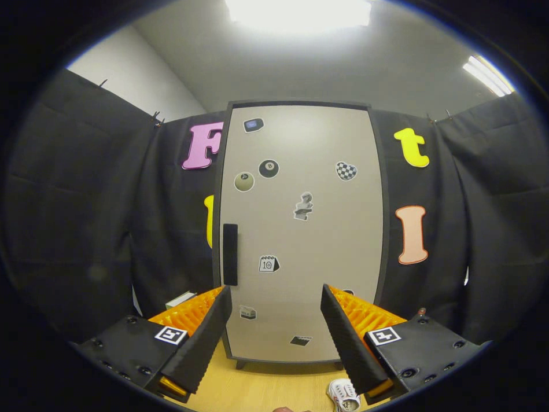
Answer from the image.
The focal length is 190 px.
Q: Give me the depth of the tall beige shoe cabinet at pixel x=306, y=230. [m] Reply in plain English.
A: The tall beige shoe cabinet at pixel x=306, y=230 lies at roughly 0.369m from the camera.
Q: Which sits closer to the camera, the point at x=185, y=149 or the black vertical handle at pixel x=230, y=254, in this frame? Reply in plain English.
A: Of the black vertical handle at pixel x=230, y=254 and the point at x=185, y=149, the one nearer the lens is the black vertical handle at pixel x=230, y=254.
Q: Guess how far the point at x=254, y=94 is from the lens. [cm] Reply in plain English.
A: The z-distance from the camera to the point at x=254, y=94 is 175.4cm.
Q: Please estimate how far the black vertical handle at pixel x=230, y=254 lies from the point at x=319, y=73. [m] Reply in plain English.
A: Measured point to point, the black vertical handle at pixel x=230, y=254 and the point at x=319, y=73 are 1.914m apart.
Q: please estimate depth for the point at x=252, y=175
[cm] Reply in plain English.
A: From where the picture was taken, the point at x=252, y=175 is about 39.6cm away.
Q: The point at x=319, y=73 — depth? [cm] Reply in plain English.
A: Seen from the camera, the point at x=319, y=73 lies at a depth of 134.3cm.
